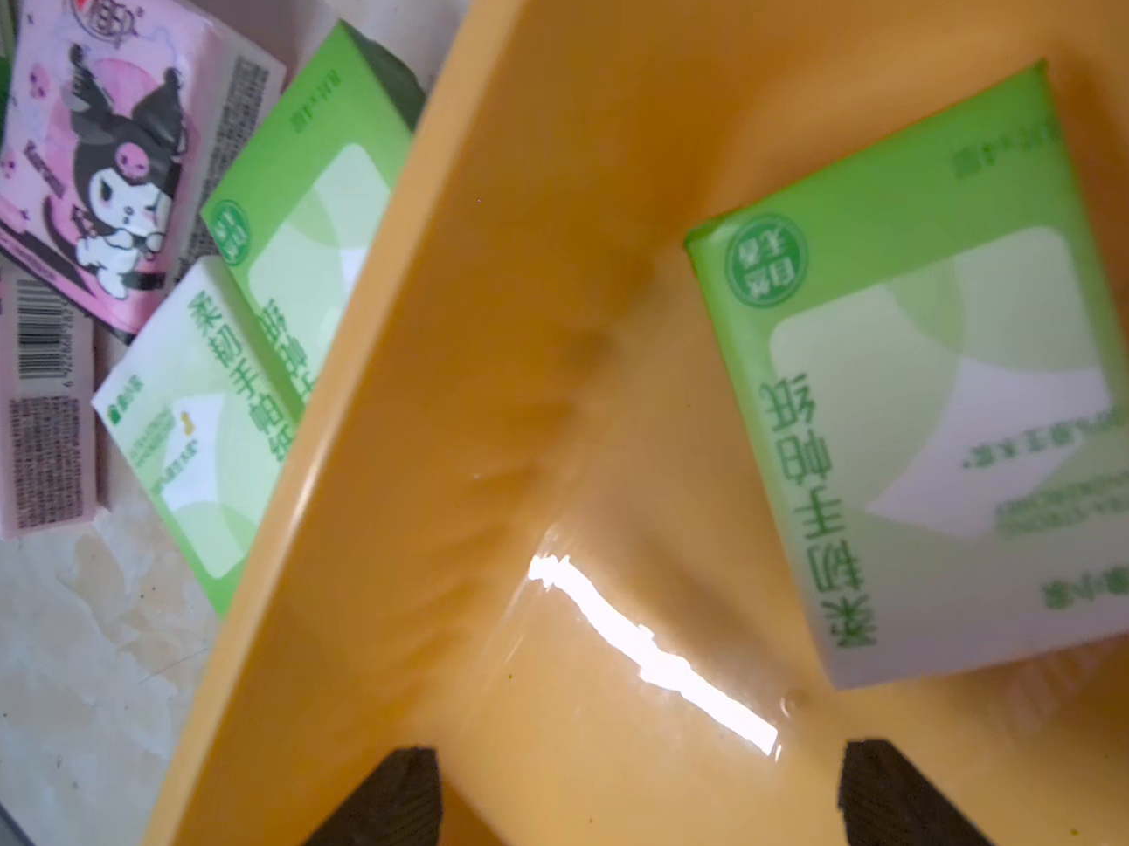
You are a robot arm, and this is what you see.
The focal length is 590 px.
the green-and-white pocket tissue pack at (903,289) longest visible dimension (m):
0.071
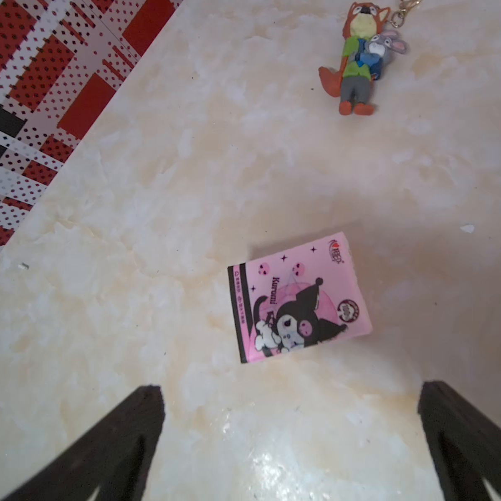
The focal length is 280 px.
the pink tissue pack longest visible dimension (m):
0.071
